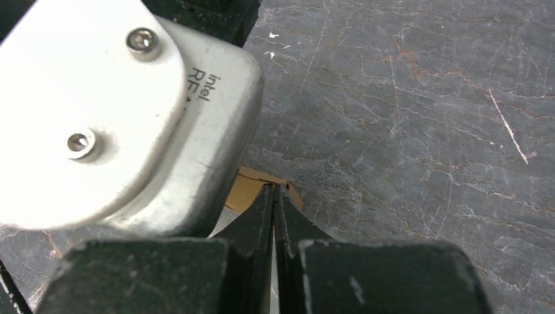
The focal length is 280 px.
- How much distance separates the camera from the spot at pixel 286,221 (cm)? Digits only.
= 9.3
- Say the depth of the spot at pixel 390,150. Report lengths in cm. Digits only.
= 24.1
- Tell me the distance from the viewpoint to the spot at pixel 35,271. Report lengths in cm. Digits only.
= 26.5
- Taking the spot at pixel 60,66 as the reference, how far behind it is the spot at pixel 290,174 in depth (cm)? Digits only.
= 20.4
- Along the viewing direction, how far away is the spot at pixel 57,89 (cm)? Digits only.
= 4.6
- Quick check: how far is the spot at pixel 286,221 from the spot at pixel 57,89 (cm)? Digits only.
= 6.9
